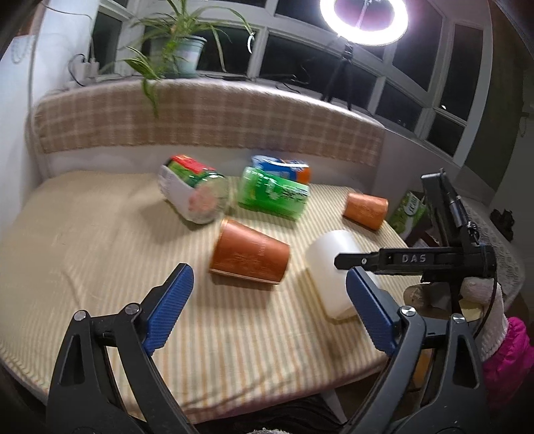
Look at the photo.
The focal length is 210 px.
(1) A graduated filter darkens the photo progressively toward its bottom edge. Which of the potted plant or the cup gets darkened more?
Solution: The cup.
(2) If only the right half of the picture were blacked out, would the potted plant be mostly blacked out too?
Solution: No.
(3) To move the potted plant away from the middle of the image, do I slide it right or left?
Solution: Left.
